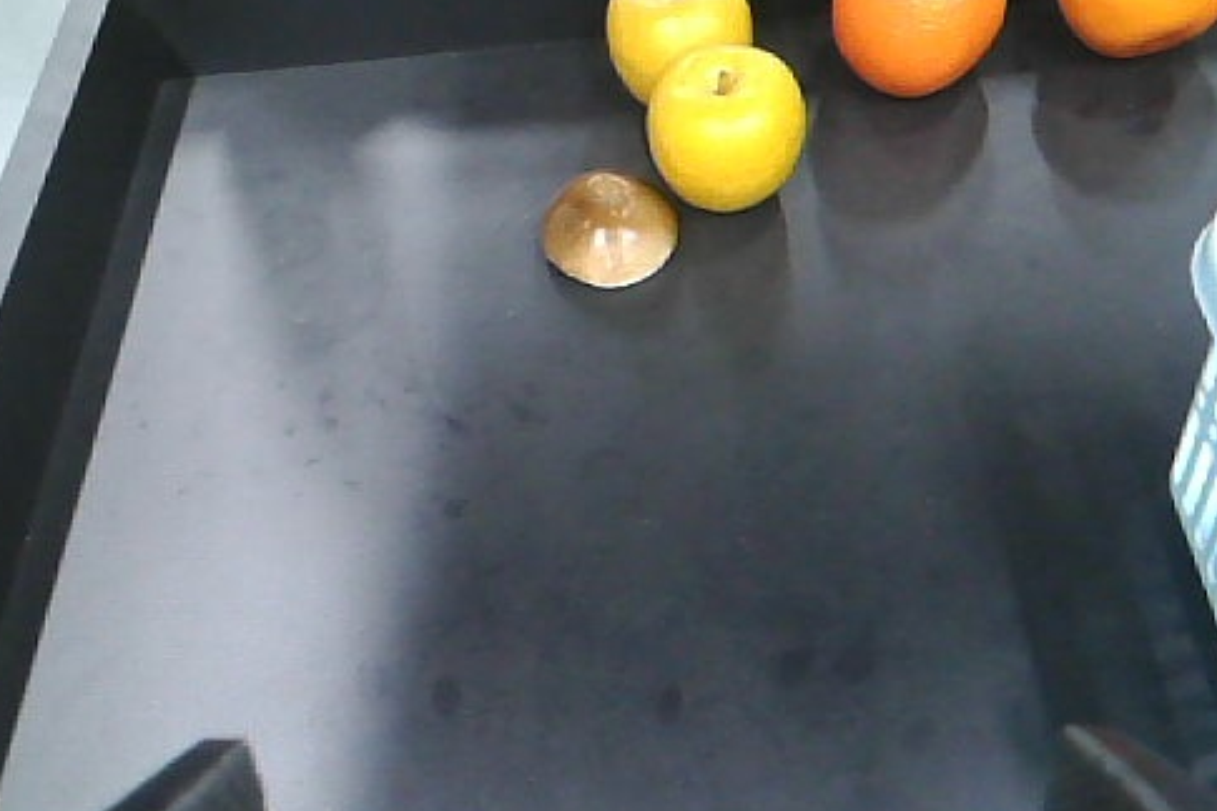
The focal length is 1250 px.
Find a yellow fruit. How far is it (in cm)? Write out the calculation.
Pixel: (726, 114)
Edge pixels: (726, 46), (726, 212)
Span in the image = 212 - 46 = 166 px
Actual span ~ 8.0 cm
Depth = focal length * actual span / span in the image = 1250 * 8.0 / 166 = 60.2 cm
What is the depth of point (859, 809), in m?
0.464
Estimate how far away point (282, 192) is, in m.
0.684
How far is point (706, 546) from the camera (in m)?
0.536
